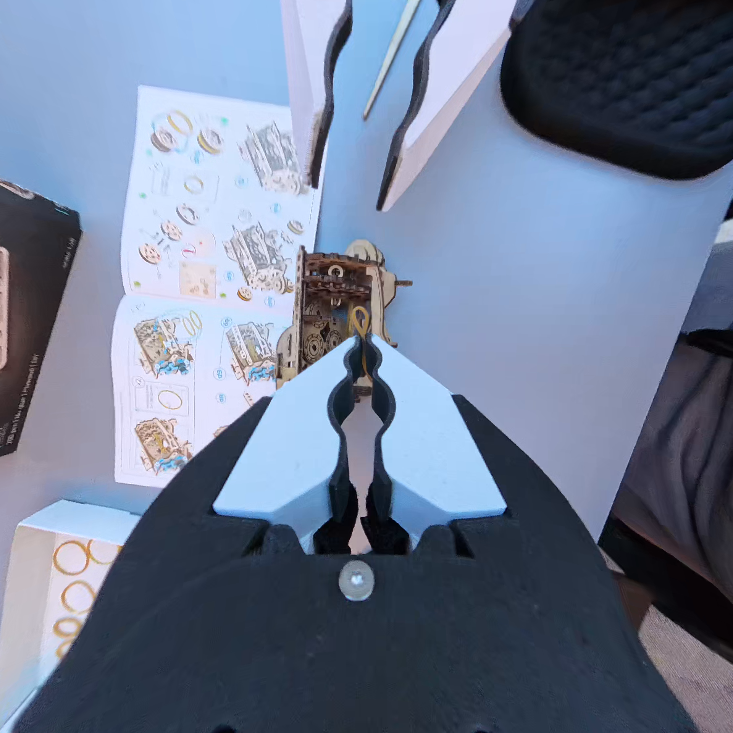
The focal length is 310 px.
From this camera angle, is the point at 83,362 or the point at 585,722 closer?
the point at 585,722

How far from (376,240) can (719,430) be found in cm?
30.9

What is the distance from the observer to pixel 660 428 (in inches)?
10.70

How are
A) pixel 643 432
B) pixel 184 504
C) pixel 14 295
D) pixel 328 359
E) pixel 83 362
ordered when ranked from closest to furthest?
pixel 184 504, pixel 328 359, pixel 14 295, pixel 83 362, pixel 643 432

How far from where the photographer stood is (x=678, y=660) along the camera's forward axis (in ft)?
3.601

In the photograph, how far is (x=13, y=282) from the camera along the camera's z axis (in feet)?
0.661

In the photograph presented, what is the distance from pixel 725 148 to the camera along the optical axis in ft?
0.696

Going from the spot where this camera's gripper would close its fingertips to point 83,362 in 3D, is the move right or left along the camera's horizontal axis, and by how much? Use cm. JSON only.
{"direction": "left", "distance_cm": 22.4}

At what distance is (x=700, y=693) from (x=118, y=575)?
1.994 meters

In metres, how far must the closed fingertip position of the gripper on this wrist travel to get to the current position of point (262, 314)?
0.122

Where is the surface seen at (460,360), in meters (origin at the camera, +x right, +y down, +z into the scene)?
(0.075, -0.005, 0.246)

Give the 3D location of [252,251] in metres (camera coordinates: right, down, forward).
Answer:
(-0.087, -0.087, 0.233)

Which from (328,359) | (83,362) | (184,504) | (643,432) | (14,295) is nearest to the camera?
(184,504)

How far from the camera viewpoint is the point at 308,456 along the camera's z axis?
7.6 centimetres

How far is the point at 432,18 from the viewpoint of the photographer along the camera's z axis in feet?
0.726

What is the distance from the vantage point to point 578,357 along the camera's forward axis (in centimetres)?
24.5

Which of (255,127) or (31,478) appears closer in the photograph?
(255,127)

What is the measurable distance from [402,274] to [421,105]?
136 mm

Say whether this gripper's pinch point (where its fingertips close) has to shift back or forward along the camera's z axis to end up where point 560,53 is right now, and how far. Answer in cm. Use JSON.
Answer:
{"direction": "forward", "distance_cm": 5.5}

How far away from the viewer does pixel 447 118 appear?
10.9cm

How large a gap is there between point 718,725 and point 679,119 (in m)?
2.034

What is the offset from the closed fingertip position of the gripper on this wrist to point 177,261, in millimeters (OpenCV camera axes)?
(-143, -65, 81)

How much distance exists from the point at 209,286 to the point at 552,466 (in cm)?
31.1

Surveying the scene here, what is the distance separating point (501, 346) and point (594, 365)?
3.02 inches

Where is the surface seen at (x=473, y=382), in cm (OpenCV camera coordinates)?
(8.6, 1.3, 24.7)

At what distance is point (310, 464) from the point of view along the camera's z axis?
7.4 cm
